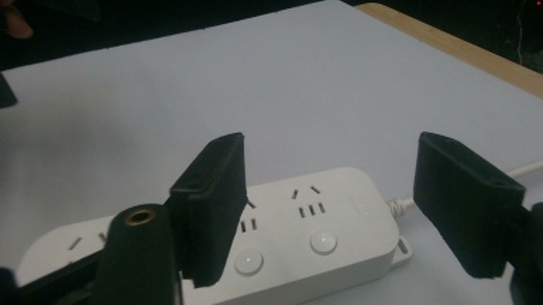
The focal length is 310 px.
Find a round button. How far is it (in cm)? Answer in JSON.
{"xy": [250, 259], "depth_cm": 16.3}
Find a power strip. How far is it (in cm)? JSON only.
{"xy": [318, 244], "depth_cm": 17.0}
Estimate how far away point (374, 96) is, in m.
0.336
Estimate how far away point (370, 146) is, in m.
0.278
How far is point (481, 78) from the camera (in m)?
0.363
